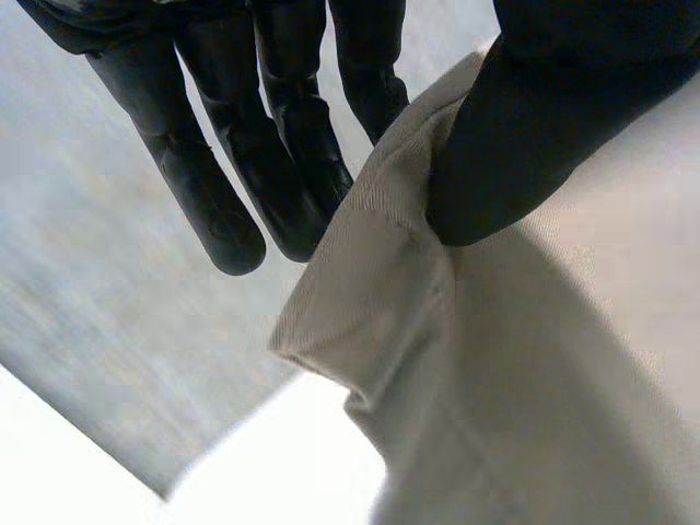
Operator: Let me know the depth of pixel 257,330.
Robot: 83.0 cm
Operator: What's the camera's distance to pixel 284,290?
Robot: 83.1 cm
Operator: Camera distance of pixel 272,363?
Robot: 85.1 cm
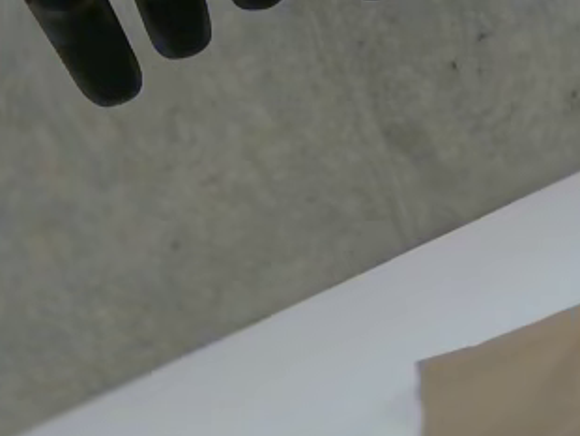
Operator: Let me know the depth of pixel 42,232.
Robot: 67.4 cm
Operator: What's the camera's distance to pixel 322,302?
Robot: 70.1 cm
Operator: Camera distance of pixel 139,171?
Robot: 67.7 cm
